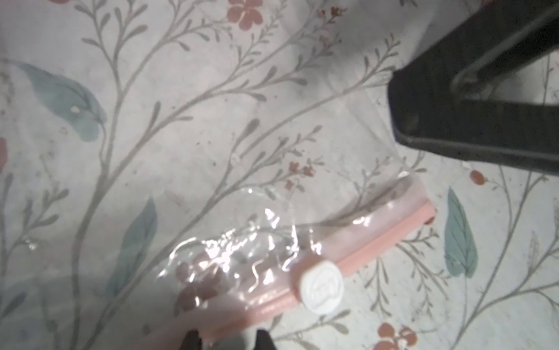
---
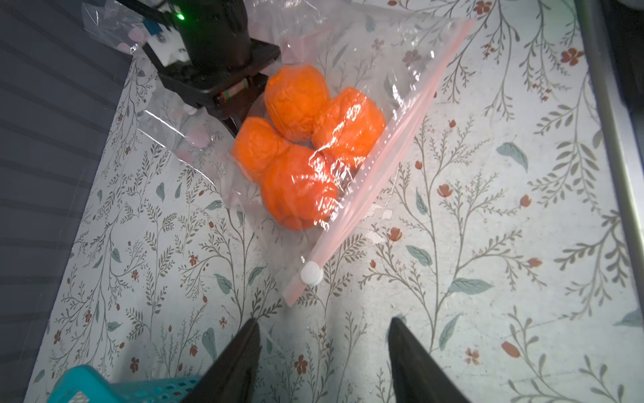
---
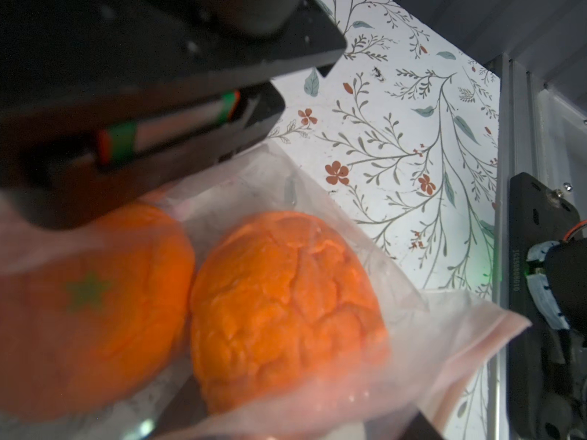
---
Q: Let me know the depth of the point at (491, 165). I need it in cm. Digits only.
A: 23.2
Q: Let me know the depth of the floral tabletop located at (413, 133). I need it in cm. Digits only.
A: 21.2
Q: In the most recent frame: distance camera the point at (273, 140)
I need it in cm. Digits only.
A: 16.2
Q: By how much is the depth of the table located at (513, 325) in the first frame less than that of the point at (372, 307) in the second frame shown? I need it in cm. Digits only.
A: 4.9
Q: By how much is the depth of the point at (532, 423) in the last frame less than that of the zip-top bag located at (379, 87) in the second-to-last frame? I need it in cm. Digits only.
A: 10.9
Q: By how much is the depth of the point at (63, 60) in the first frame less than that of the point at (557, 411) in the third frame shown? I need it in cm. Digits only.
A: 6.0
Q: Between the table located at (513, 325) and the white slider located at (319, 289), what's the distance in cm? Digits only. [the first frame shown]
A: 9.0
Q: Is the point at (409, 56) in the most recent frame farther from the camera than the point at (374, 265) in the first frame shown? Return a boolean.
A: true
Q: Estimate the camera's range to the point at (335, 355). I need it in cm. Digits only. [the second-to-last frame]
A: 20.3
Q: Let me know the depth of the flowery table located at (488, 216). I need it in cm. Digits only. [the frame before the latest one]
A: 18.5
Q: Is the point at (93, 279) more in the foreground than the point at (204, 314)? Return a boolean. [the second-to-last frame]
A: false
